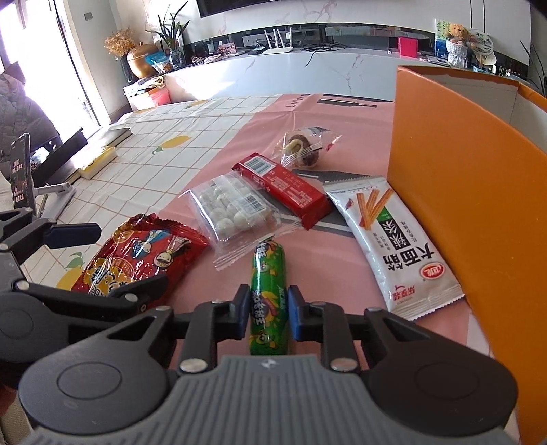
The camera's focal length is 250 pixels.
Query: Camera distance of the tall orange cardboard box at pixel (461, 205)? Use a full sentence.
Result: In camera coordinates, the tall orange cardboard box at pixel (461, 205) has a depth of 132 millimetres.
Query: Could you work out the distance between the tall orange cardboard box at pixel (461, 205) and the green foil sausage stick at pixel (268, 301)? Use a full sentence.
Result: The direct distance between the tall orange cardboard box at pixel (461, 205) and the green foil sausage stick at pixel (268, 301) works out to 136 millimetres.
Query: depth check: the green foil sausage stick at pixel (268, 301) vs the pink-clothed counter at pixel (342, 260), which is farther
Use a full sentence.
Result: Between the pink-clothed counter at pixel (342, 260) and the green foil sausage stick at pixel (268, 301), the one that lies farther from the camera is the pink-clothed counter.
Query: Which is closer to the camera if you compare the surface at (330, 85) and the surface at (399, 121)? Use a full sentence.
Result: In this photo, of the surface at (330, 85) and the surface at (399, 121), the one closer to the camera is the surface at (399, 121).
